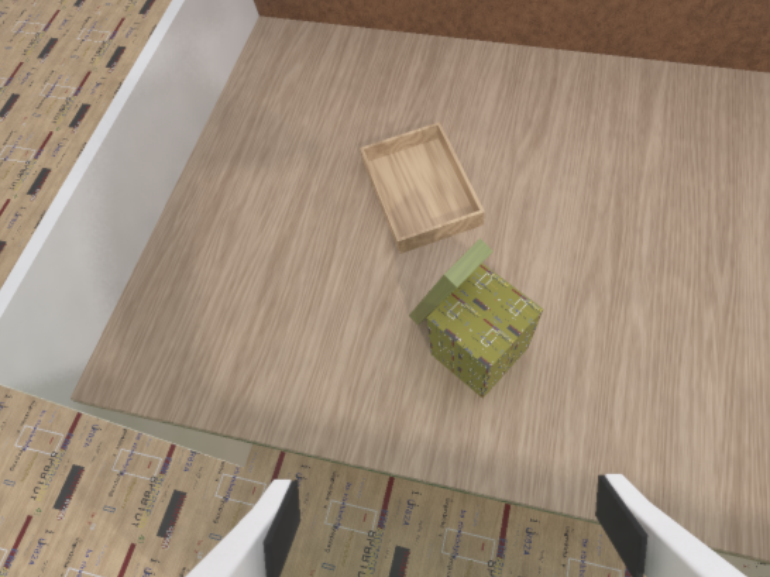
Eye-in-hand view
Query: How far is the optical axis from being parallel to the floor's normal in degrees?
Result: 28
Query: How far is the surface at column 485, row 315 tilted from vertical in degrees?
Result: 90
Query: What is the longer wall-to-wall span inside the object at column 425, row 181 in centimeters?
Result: 17.9
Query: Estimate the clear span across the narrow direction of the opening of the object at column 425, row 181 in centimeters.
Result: 12.7
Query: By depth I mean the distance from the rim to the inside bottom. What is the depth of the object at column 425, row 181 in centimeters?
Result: 3.0
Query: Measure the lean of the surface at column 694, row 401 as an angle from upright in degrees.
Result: 90
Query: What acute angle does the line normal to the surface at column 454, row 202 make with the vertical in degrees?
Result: 0
